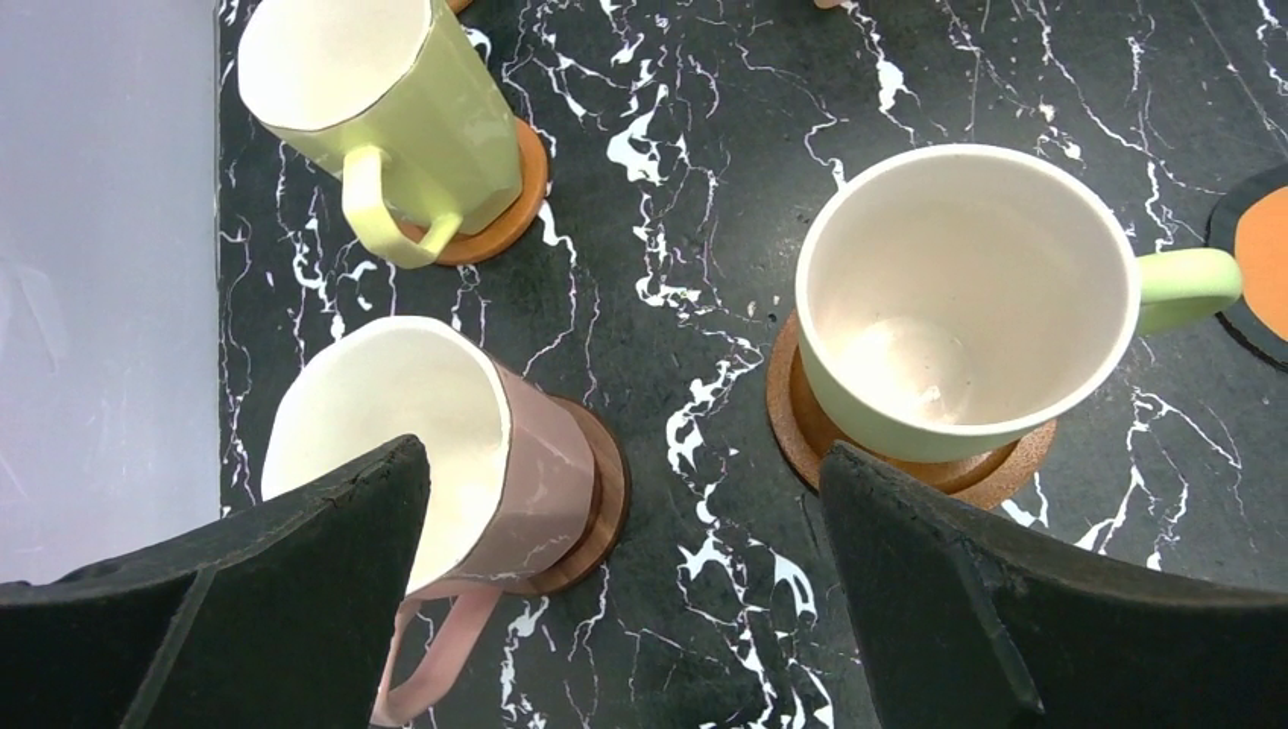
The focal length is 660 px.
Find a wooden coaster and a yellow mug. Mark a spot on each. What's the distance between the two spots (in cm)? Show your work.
Wooden coaster: at (981, 479), depth ≈ 24.4 cm
Yellow mug: at (363, 82), depth ≈ 23.5 cm
Offset across the image ≈ 27.0 cm
Depth offset = 24.4 − 23.5 = 0.9 cm
Straight-line distance = √(offset across the image² + depth offset²) = √(27.0² + 0.9²) = 27.0 cm
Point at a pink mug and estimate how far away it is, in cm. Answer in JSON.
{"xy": [404, 378], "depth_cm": 21.4}
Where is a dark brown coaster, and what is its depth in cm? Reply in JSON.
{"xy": [471, 249], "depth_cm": 33.5}
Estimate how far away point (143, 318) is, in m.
0.377
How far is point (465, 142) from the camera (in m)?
0.273
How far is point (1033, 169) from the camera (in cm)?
17.1
